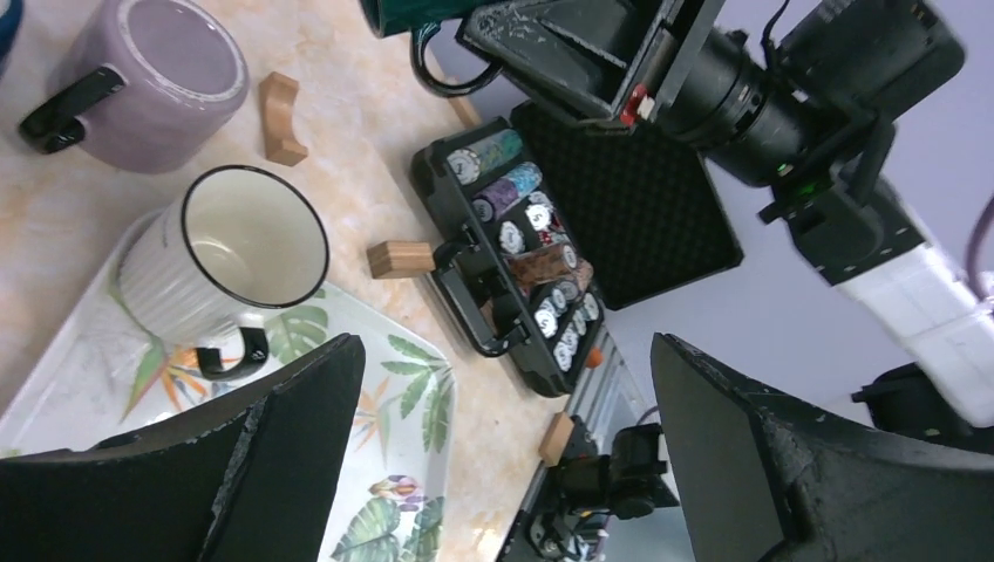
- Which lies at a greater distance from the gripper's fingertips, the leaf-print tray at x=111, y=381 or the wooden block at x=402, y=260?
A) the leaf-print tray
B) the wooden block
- B)
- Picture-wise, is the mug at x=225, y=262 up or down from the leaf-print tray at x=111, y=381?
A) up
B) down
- A)
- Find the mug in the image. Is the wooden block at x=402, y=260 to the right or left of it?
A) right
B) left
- A)
